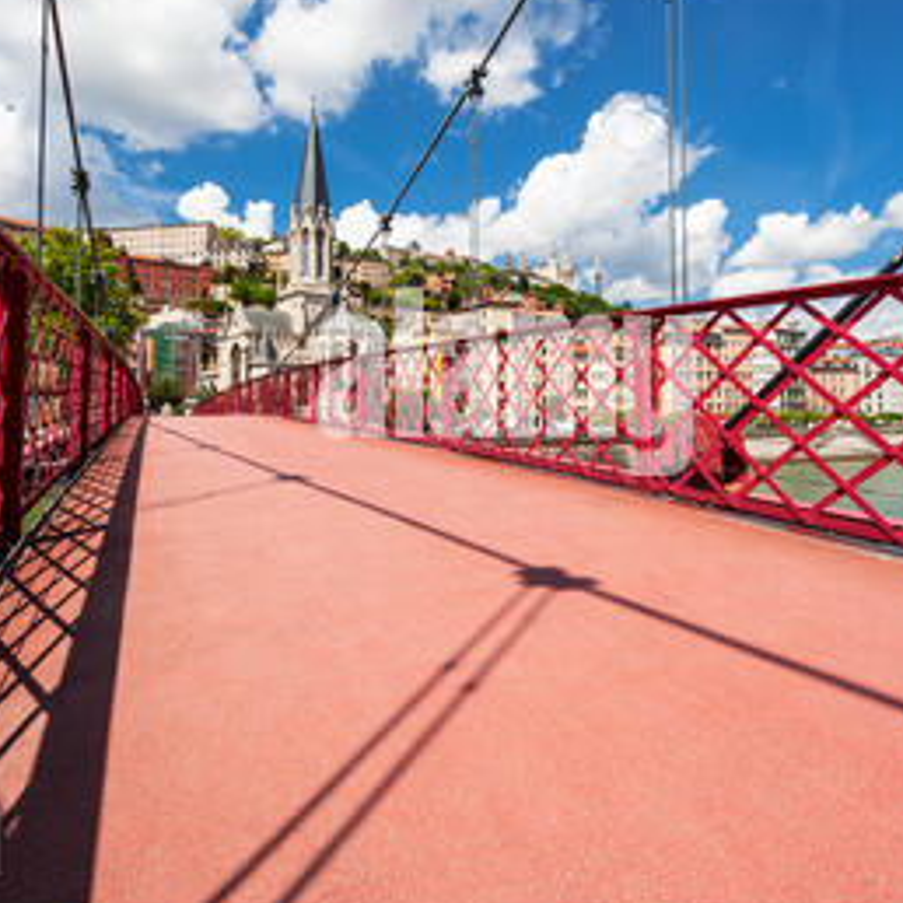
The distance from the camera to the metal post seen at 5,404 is 308.5 centimetres.
